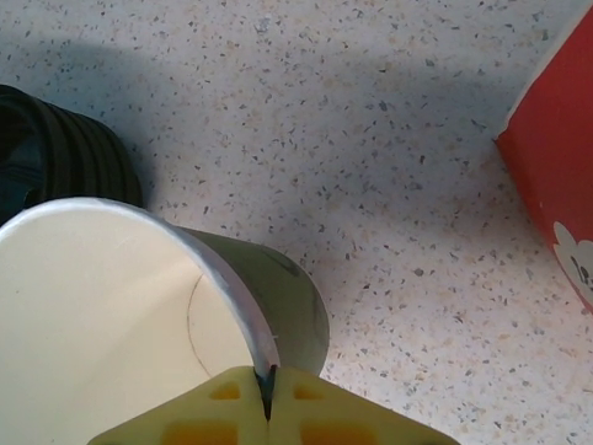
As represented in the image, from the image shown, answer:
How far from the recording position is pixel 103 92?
10.12 inches

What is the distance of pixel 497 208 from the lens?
202 millimetres

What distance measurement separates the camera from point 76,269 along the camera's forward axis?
13.0cm

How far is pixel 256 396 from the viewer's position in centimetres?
7.8

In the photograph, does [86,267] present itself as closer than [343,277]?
Yes

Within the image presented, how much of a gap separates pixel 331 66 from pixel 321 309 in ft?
0.36

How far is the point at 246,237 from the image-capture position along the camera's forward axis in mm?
230

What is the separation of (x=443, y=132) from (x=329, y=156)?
0.05m

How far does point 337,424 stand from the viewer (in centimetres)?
7.1

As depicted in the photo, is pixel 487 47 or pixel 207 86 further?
pixel 207 86

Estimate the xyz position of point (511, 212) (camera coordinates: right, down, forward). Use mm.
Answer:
(87, -4, 201)

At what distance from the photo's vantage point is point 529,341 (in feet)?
0.65

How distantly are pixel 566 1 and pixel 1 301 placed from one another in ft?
0.75

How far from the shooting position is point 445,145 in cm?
20.9

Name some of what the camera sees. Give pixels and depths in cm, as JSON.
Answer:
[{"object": "cup", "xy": [101, 322], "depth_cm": 14.8}]

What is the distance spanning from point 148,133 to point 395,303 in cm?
15.0

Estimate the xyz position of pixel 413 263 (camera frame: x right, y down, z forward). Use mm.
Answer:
(50, 18, 210)

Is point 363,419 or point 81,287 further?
point 81,287
